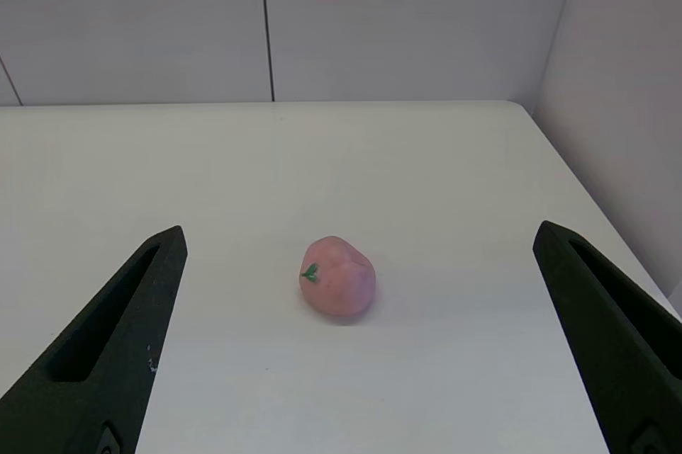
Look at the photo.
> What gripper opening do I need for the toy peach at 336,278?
5.4 centimetres
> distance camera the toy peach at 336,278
31.0 centimetres
